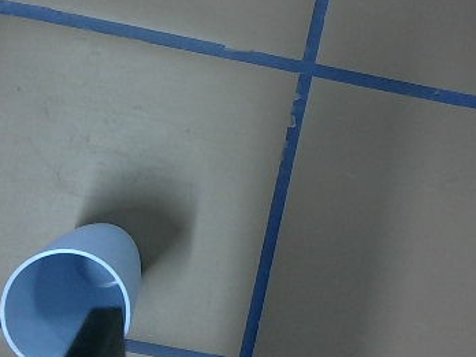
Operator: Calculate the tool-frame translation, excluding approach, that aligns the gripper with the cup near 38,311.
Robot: Left 16.2 cm and down 11.3 cm
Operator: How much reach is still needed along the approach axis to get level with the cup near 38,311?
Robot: Roughly 24.5 cm
